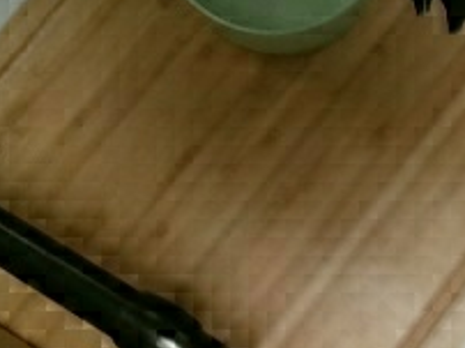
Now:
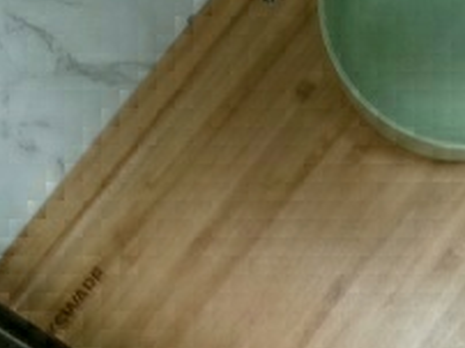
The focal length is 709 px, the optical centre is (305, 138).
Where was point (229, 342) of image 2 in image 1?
[98, 196]
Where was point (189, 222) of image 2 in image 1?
[69, 104]
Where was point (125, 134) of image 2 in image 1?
[19, 34]
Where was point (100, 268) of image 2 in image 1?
out of view
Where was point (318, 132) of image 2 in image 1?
[175, 34]
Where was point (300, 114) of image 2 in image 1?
[161, 19]
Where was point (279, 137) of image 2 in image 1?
[144, 37]
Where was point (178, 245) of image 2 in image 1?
[60, 122]
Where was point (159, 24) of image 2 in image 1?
out of view
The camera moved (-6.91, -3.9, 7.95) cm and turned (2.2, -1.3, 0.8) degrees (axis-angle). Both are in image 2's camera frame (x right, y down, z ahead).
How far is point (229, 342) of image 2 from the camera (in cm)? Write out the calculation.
Same point in image 1: (98, 196)
Lens distortion: small
Corrected for the turn = (98, 196) rotated by (-2.2, 1.3, -0.8) degrees = (116, 226)
Shift in y = 226 - 342 = -116 px
Pixels from centre = 226 - 138 = 88 px
Depth = (focal length * move down - pixels from centre * move ahead) / shift = (709 * (-3.9) - 88 * 7.95) / (-116) = (-2765.1 - 699.6) / (-116) = -3464.7 / (-116) = 29.9 cm
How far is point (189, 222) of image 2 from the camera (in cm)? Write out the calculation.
Same point in image 1: (69, 104)
Lens distortion: small
Corrected for the turn = (69, 104) rotated by (-2.2, 1.3, -0.8) degrees = (87, 135)
Shift in x = 87 - 189 = -102 px
Pixels from centre = 87 - 305 = -218 px
Depth = (focal length * move right - pixels from centre * move ahead) / shift = (709 * (-6.91) - (-218) * 7.95) / (-102) = (-4899.19 - (-1733.1)) / (-102) = -3166.09 / (-102) = 31.0 cm
